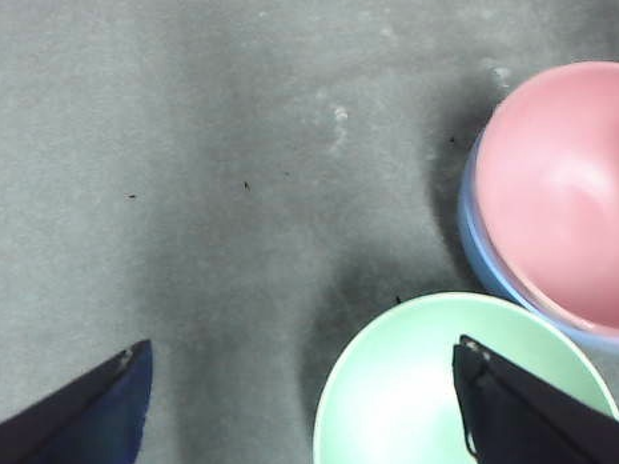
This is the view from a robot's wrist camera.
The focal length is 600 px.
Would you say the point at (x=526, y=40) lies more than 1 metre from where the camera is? no
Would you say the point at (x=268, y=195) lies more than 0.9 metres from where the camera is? no
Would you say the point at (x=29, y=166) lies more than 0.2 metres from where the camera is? yes
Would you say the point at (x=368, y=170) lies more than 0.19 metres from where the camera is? yes
